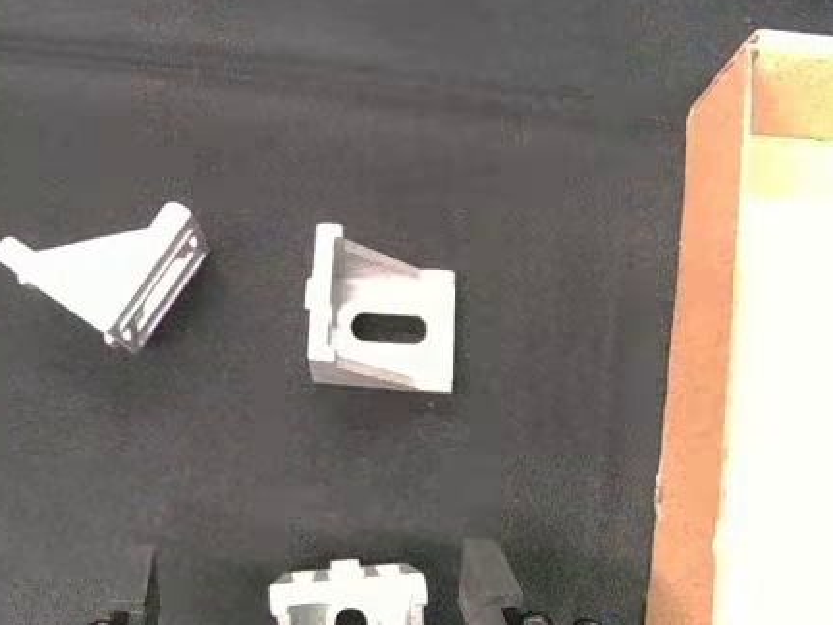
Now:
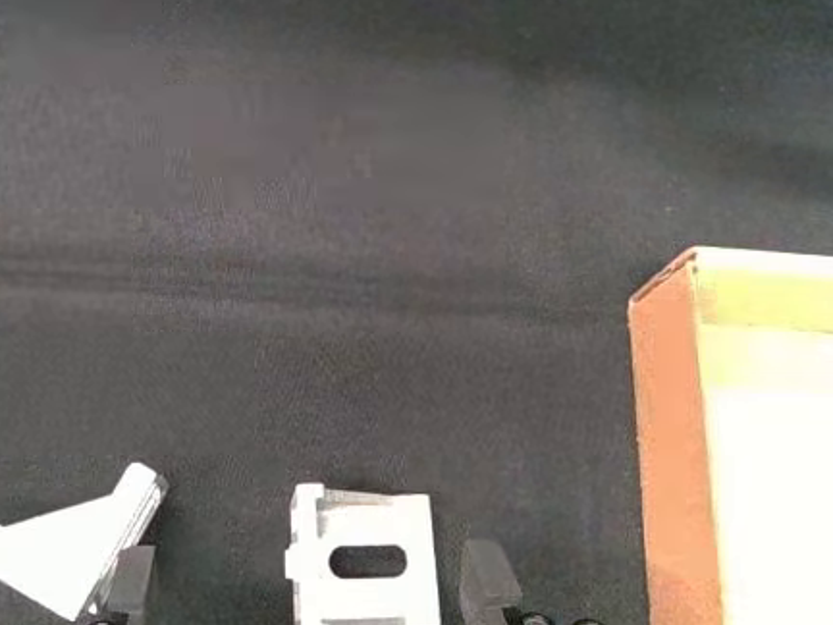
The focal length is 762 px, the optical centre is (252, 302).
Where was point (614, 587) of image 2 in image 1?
[632, 377]
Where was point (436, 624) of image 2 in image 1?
[447, 387]
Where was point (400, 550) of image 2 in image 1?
[421, 321]
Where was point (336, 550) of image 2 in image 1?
[358, 317]
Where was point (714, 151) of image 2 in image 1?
out of view
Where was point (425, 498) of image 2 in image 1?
[450, 275]
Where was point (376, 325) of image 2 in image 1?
[424, 118]
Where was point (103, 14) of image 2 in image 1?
out of view
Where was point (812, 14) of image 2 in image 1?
out of view
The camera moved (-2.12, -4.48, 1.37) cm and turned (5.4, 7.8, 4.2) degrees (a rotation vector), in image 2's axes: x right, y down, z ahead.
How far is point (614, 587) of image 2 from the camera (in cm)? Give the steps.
Same point in image 1: (632, 377)
Lens distortion: small
With the camera's turn undone = (632, 377) rotated by (-5.4, -7.8, -4.2) degrees = (520, 421)
Disparity in y = 421 − 587 = -166 px
Pixels from centre = 421 − 302 = 119 px
Depth = (focal length × move down − pixels from centre × move ahead) ÷ disparity = (762 × (-4.48) − 119 × 1.37) ÷ (-166) = (-3413.76 − 163.03) ÷ (-166) = -3576.79 ÷ (-166) = 21.5 cm
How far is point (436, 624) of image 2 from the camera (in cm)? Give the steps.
Same point in image 1: (447, 387)
Lens distortion: small
With the camera's turn undone = (447, 387) rotated by (-5.4, -7.8, -4.2) degrees = (350, 447)
Disparity in y = 447 − 624 = -177 px
Pixels from centre = 447 − 302 = 145 px
Depth = (focal length × move down − pixels from centre × move ahead) ÷ disparity = (762 × (-4.48) − 145 × 1.37) ÷ (-177) = (-3413.76 − 198.65) ÷ (-177) = -3612.41 ÷ (-177) = 20.4 cm
